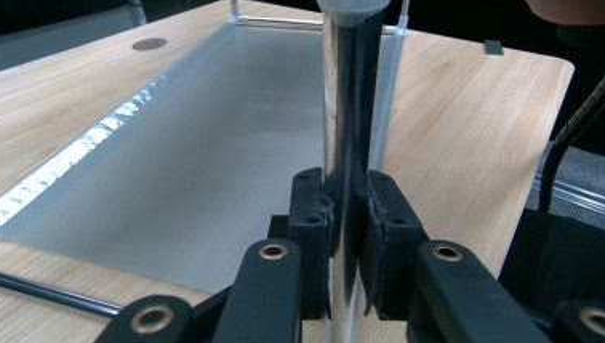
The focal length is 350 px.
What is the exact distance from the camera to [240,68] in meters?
0.439

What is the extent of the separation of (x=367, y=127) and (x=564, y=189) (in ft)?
4.564

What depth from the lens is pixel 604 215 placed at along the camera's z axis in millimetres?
1072

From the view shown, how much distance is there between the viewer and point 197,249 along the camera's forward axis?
22.7cm

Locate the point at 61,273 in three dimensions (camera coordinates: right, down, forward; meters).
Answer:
(-0.150, 0.064, 0.215)

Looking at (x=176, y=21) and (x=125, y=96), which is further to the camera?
(x=176, y=21)

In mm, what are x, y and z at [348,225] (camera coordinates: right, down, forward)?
(12, 14, 91)

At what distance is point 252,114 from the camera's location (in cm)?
35.2

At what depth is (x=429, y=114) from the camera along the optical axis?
13.49 inches

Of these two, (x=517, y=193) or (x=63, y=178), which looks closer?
(x=517, y=193)

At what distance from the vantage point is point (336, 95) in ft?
0.254

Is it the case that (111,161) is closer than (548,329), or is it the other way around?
(548,329)

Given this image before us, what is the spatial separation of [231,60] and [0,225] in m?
0.307

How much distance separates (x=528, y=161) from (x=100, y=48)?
1.842ft

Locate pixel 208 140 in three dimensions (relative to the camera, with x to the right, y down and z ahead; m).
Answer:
(-0.086, -0.028, 0.320)

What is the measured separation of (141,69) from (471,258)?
0.472 meters

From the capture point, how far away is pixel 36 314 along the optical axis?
0.639 ft

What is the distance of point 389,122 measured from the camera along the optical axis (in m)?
0.335

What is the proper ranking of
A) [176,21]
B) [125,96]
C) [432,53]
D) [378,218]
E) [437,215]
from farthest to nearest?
[176,21]
[432,53]
[125,96]
[437,215]
[378,218]

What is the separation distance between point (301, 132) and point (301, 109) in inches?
1.59

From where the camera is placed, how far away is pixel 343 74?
0.075m

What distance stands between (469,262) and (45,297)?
23.5cm

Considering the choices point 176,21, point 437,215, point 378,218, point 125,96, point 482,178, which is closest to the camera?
point 378,218
